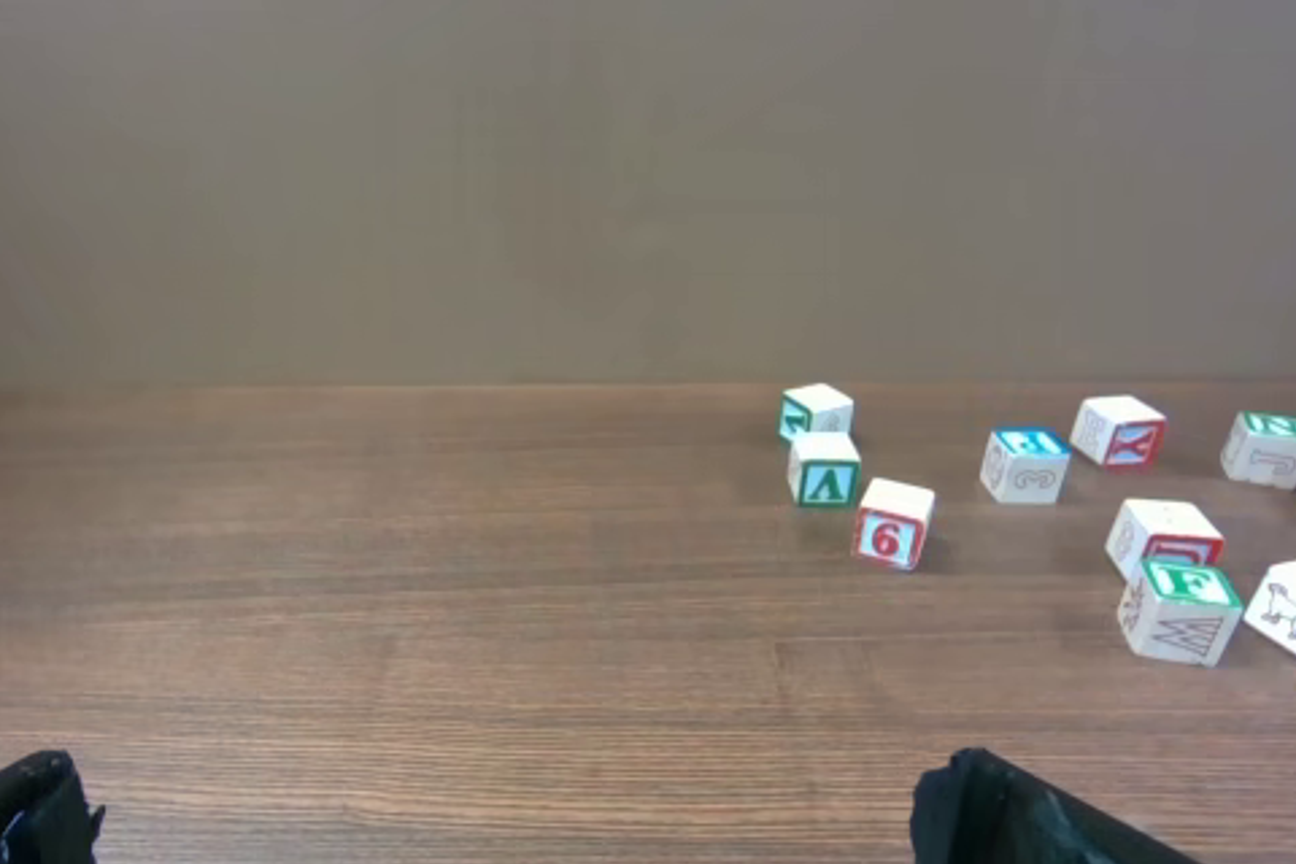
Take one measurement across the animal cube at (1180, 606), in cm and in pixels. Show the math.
Physical span ≈ 3.9 cm
Opposite edges: (1173, 661), (1186, 567)
Apparent span = sqrt((1186 - 1173)^2 + (661 - 567)^2) = 95 px
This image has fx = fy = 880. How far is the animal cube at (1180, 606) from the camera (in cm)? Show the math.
Distance from the camera = focal length * physical span / apparent span = 880 * 3.9 / 95 = 36.1 cm
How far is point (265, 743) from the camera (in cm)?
33.1
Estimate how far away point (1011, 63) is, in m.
0.51
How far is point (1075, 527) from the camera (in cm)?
44.4
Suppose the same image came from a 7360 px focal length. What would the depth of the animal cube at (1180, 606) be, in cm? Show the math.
Distance from the camera = focal length * physical span / apparent span = 7360 * 3.9 / 95 = 302.1 cm
